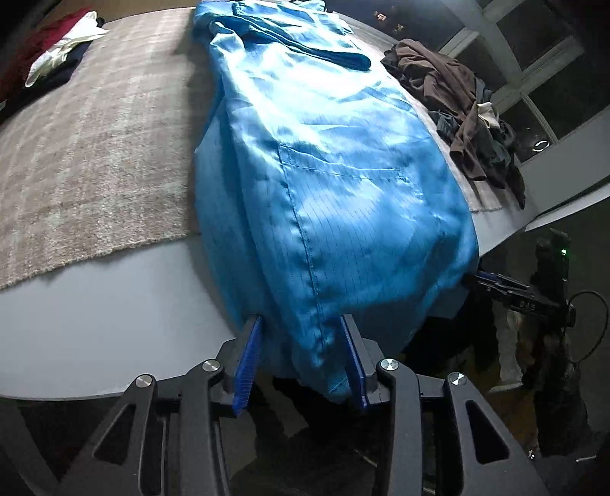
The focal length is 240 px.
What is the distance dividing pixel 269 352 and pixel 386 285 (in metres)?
0.080

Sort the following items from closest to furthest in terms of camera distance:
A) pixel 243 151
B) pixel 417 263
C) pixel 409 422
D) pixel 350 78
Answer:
pixel 409 422, pixel 243 151, pixel 417 263, pixel 350 78

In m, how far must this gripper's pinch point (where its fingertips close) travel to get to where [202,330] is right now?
0.062

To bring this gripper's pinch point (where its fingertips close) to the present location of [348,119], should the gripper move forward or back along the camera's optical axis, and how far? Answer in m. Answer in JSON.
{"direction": "forward", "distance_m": 0.051}

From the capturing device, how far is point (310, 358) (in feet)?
0.364

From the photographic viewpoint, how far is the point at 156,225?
0.445 ft

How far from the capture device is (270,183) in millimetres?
114

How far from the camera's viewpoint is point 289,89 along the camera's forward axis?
172 millimetres

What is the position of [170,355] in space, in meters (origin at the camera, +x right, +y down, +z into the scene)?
(-0.081, 0.060, 0.118)

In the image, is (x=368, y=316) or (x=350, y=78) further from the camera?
(x=350, y=78)

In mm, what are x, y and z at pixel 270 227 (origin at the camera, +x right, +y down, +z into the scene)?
(-15, -14, 111)

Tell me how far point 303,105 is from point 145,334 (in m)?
0.207

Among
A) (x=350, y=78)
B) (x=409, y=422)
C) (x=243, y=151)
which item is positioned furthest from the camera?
(x=350, y=78)

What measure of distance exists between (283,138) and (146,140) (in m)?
0.124

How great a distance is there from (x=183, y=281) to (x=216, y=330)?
37mm

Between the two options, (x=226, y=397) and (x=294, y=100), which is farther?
(x=294, y=100)

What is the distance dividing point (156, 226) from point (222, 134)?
7.5 centimetres

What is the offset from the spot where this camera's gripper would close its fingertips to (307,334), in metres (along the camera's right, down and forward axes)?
(0.003, 0.003, -0.020)

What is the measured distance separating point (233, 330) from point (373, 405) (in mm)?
99

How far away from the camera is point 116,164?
0.430ft

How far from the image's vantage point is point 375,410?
64 millimetres

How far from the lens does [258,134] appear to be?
0.120m

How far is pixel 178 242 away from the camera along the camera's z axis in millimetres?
139

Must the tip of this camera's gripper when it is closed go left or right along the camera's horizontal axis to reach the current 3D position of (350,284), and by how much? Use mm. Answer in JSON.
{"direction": "right", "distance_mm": 26}

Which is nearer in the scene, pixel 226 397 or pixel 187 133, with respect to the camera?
pixel 226 397

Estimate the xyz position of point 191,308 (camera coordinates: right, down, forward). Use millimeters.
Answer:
(-68, 32, 132)

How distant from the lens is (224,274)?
0.131 meters
